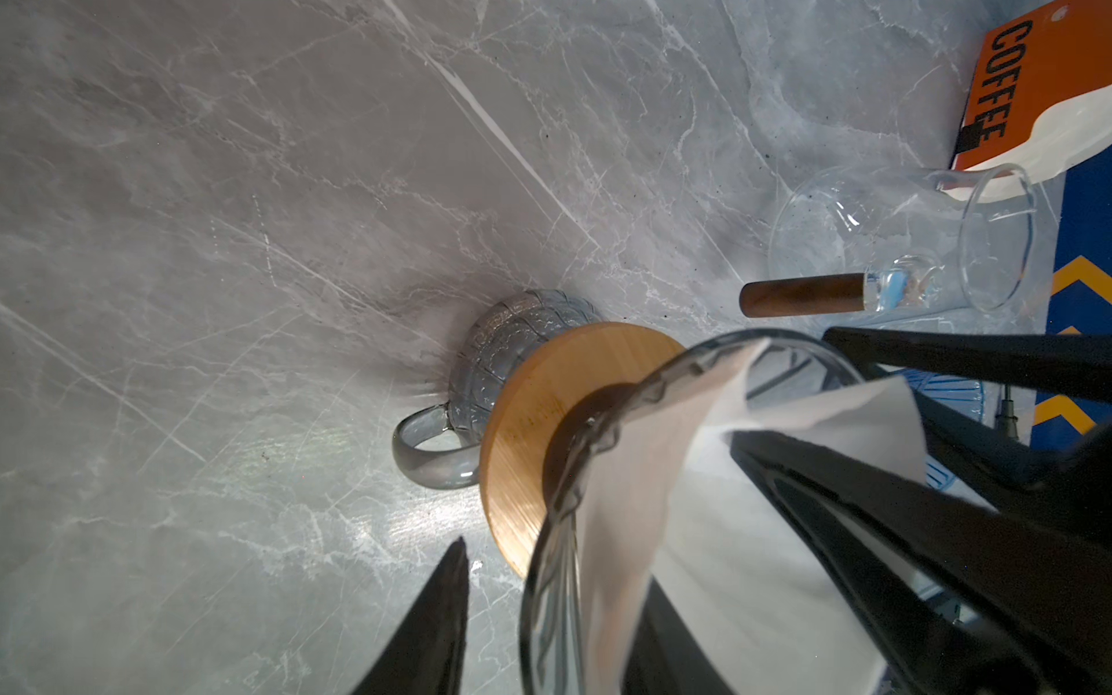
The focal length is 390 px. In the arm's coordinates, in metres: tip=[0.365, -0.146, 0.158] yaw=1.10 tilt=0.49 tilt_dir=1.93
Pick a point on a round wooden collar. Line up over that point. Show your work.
Round wooden collar: pixel (529, 420)
Spot straight below the gripper: (498, 489)
Offset right in the image ≈ 0.011 m
Offset up in the image ≈ 0.021 m
Image right, in the arm's axes = (cos(yaw), sin(yaw)) = (cos(1.10), sin(1.10)) = (0.454, 0.891)
Image up, in the arm's axes = (-sin(yaw), cos(yaw)) = (-0.891, 0.454)
Move = offset right * image right + offset up * image up = 0.011 * (0.454, 0.891) + 0.021 * (-0.891, 0.454) = (-0.014, 0.019) m
New position = tip + move = (0.365, -0.146) + (-0.014, 0.019) = (0.351, -0.127) m
Length of the move = sqrt((-0.014)^2 + 0.019^2) = 0.024 m
Lined up before moving (within 0.02 m)? 0.024 >= 0.02, so no
